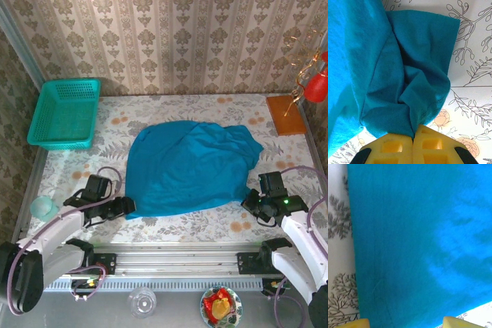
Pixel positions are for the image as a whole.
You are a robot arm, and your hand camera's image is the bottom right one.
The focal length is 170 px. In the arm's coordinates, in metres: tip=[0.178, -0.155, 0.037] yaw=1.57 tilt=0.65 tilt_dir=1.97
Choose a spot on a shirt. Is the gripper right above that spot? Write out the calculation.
Shirt: pixel (435, 239)
Spot straight below the gripper: (386, 309)
Offset right in the image ≈ 0.043 m
Offset up in the image ≈ 0.045 m
Image right, in the arm's axes = (cos(yaw), sin(yaw)) = (cos(1.57), sin(1.57)) = (0.001, 1.000)
Image up, in the arm's axes = (-sin(yaw), cos(yaw)) = (-1.000, 0.001)
Move = offset right * image right + offset up * image up = 0.043 * (0.001, 1.000) + 0.045 * (-1.000, 0.001) = (-0.045, 0.043) m
Goal = tip + move = (0.178, -0.155) + (-0.045, 0.043) = (0.133, -0.112) m
Distance to move = sqrt((-0.045)^2 + 0.043^2) = 0.062 m
Lined up (within 0.02 m)? 0.062 >= 0.02, so no
